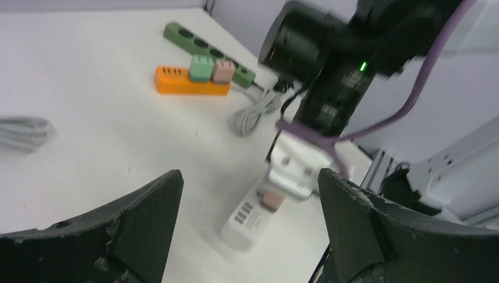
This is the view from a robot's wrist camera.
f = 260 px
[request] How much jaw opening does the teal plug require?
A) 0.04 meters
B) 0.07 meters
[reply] A
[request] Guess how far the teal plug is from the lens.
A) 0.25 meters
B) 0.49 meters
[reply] B
